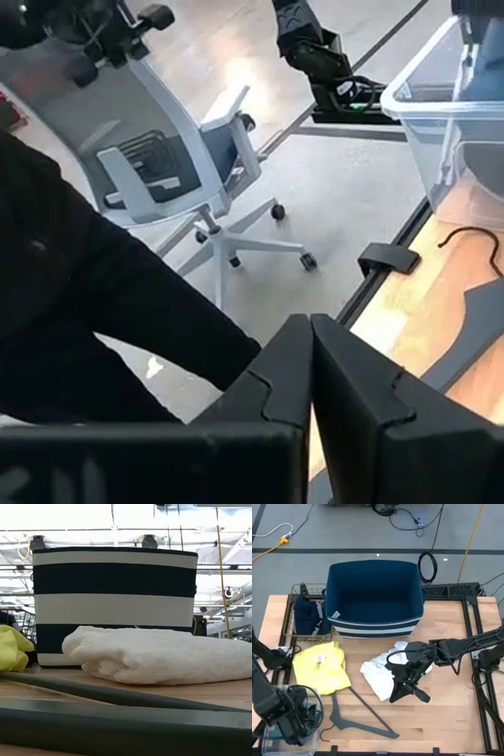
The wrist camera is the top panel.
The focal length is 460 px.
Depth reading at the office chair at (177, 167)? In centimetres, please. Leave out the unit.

134

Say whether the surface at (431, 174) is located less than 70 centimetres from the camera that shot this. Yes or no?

yes

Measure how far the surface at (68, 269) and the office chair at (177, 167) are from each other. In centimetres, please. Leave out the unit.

71

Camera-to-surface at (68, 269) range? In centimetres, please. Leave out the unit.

69

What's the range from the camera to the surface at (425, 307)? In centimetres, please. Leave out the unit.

41

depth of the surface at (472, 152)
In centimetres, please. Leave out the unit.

38

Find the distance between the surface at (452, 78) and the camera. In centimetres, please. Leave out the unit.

47

